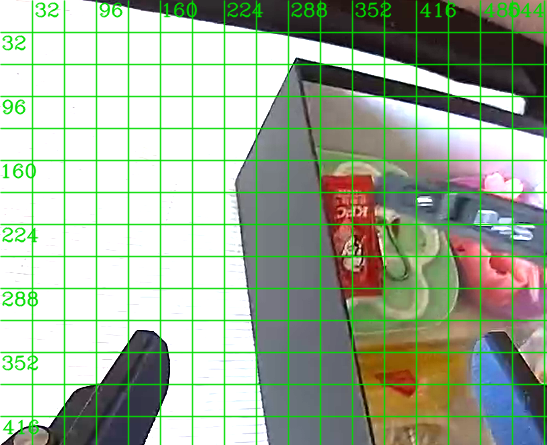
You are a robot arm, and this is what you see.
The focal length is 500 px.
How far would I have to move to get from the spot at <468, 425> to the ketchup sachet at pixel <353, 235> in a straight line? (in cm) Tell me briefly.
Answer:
Looks like 15 centimetres.
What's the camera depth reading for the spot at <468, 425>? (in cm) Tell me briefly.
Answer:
Somewhere near 29 centimetres.
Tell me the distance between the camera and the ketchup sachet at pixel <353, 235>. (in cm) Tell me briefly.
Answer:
Around 30 centimetres.
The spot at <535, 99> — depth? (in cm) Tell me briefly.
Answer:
134 centimetres.
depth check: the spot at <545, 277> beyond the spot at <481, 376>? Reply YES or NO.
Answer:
YES.
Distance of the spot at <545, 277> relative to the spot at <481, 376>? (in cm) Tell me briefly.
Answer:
Best guess: 29 centimetres.
